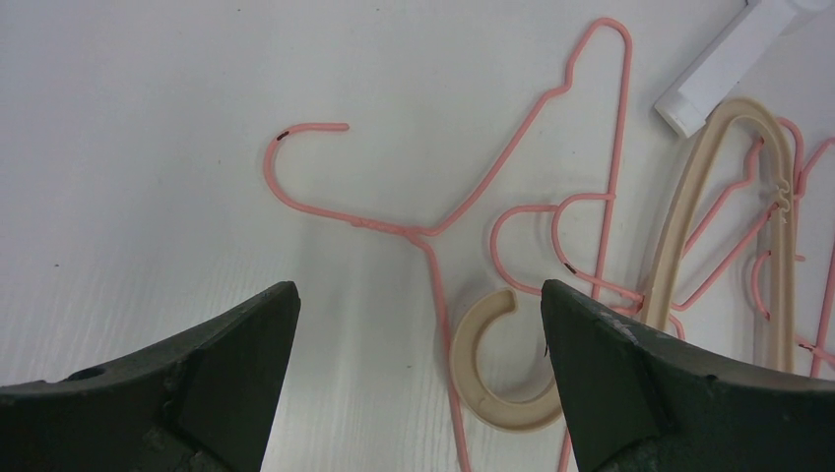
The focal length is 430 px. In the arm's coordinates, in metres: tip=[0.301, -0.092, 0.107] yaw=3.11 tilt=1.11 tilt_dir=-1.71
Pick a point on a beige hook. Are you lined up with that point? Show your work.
Beige hook: pixel (517, 417)
Going straight down, the gripper lands at: (385, 306)
Gap right in the image ≈ 0.073 m
Gap up in the image ≈ -0.062 m
Image right, in the arm's axes = (cos(yaw), sin(yaw)) = (cos(3.11), sin(3.11)) = (-1.000, 0.032)
Image up, in the arm's axes = (-sin(yaw), cos(yaw)) = (-0.032, -1.000)
Move = gap right × image right + gap up × image up = 0.073 × (-1.000, 0.032) + (-0.062) × (-0.032, -1.000) = (-0.071, 0.064) m
Goal = tip + move = (0.301, -0.092) + (-0.071, 0.064) = (0.230, -0.028) m
Length of the move = √((-0.071)² + 0.064²) = 0.096 m
Lined up (within 0.02 m)? 0.096 ≥ 0.02, so no
